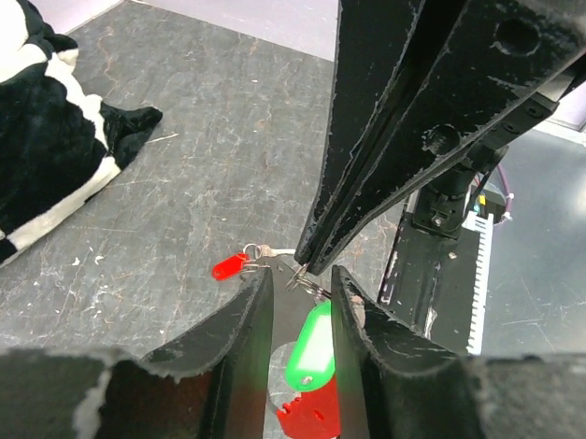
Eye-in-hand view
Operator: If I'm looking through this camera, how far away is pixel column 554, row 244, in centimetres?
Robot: 58.1 centimetres, roughly.
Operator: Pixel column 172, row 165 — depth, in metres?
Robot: Somewhere near 0.599 metres.
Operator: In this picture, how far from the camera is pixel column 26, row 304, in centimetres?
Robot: Depth: 44.7 centimetres.
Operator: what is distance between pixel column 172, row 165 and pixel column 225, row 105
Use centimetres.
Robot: 16.8 centimetres or so.
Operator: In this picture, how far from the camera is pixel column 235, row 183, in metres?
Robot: Around 0.591 metres.
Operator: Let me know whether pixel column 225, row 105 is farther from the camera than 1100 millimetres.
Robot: No.
